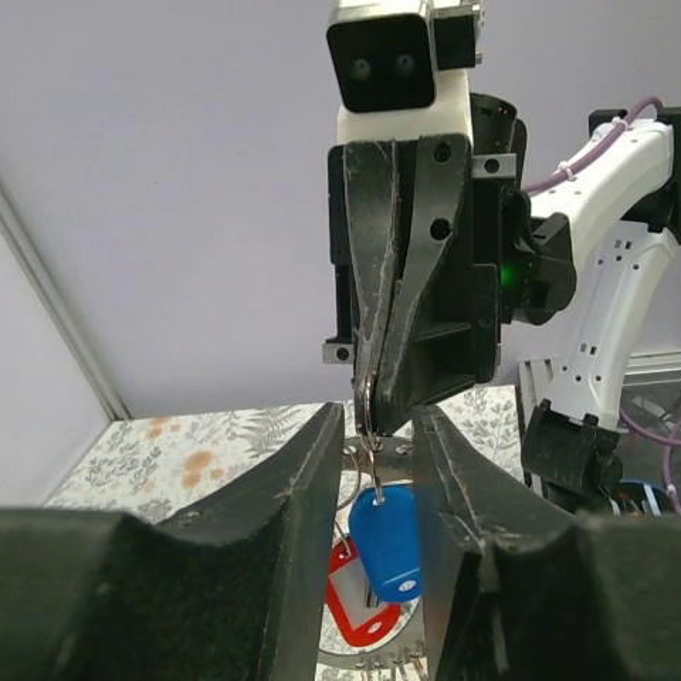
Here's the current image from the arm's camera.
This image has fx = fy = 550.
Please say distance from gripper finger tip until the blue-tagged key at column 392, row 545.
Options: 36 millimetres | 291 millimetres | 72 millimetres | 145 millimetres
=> 36 millimetres
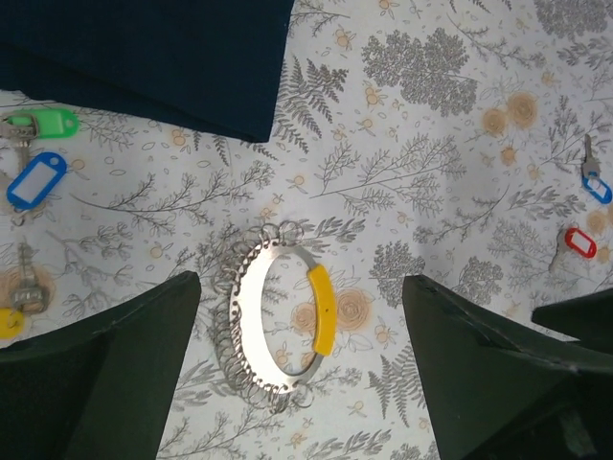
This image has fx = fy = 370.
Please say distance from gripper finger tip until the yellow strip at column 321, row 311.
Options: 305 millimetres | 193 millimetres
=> 193 millimetres
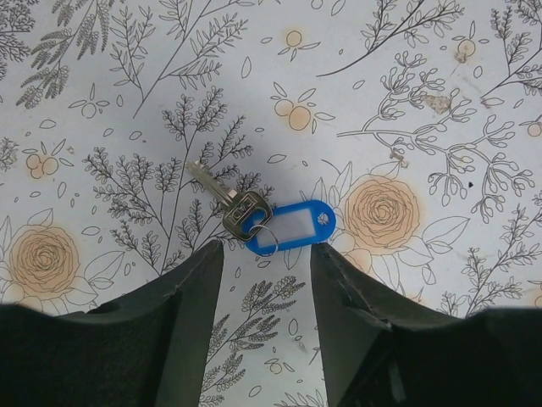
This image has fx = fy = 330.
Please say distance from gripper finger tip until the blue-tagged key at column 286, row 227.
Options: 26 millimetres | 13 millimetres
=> 26 millimetres
